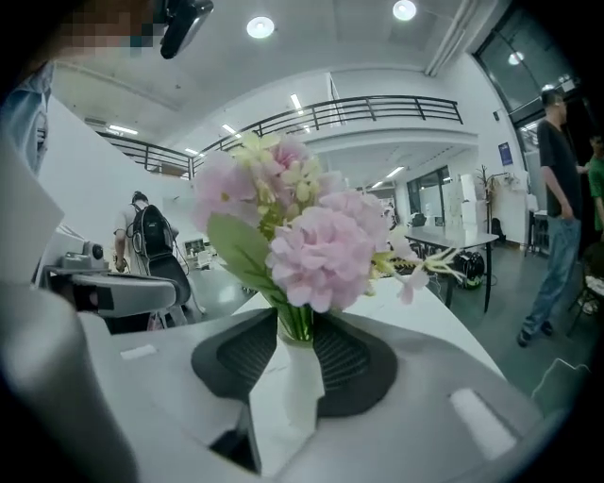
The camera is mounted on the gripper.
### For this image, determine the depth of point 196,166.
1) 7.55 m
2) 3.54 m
2) 3.54 m

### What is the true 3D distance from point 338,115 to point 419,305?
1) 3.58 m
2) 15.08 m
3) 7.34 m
1) 3.58 m

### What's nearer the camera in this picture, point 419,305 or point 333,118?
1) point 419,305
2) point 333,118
1) point 419,305

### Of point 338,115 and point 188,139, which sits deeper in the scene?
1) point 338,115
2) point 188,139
2) point 188,139

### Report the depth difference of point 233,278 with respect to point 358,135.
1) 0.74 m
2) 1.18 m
1) 0.74 m

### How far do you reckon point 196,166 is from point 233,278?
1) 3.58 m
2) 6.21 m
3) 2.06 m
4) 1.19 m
1) 3.58 m

